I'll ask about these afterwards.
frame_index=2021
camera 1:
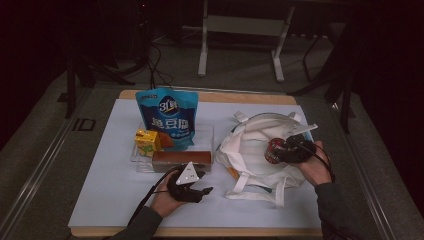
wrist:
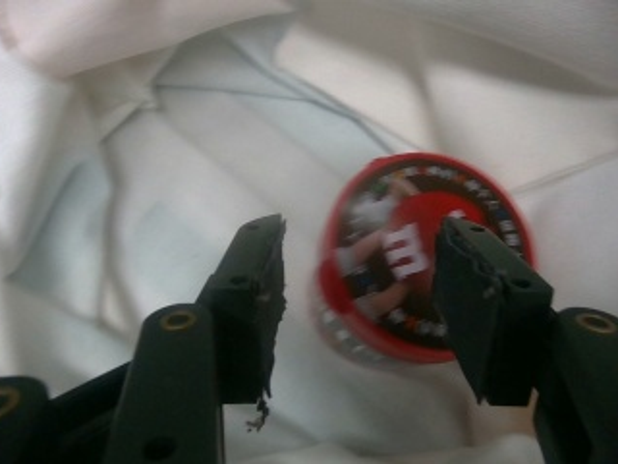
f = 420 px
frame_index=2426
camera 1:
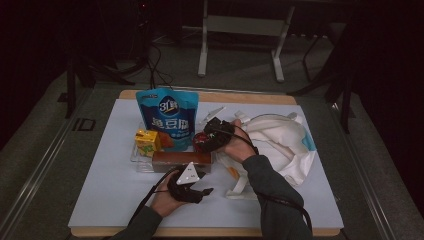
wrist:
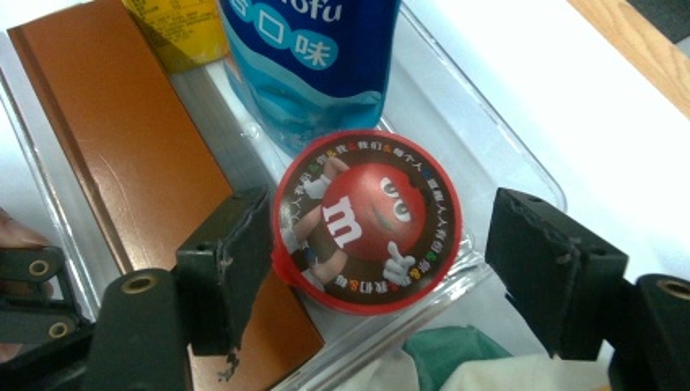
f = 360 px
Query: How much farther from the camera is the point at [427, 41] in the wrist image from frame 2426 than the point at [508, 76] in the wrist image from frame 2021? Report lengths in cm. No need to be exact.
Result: 10 cm
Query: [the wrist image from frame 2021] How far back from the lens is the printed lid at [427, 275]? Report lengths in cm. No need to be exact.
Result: 10 cm
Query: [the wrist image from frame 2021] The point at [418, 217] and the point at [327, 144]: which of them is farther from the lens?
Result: the point at [327, 144]
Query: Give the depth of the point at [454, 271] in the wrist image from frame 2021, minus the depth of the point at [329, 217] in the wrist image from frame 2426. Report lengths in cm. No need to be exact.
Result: -3 cm
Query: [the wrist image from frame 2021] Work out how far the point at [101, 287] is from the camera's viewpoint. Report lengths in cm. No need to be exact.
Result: 17 cm
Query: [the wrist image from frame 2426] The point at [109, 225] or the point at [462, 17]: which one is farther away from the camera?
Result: the point at [462, 17]
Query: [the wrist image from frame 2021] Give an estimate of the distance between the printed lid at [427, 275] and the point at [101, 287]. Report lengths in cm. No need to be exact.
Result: 13 cm
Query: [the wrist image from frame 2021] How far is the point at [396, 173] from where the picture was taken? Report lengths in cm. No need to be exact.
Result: 13 cm
